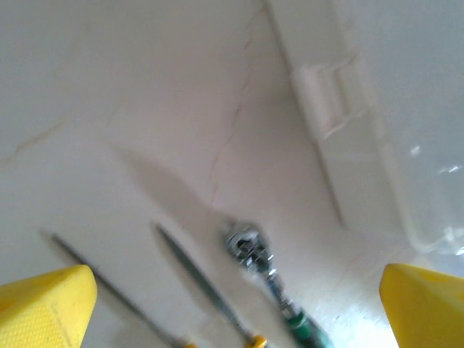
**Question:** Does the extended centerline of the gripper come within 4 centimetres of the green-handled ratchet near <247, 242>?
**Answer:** no

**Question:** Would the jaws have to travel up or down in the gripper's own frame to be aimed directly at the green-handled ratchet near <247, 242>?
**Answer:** down

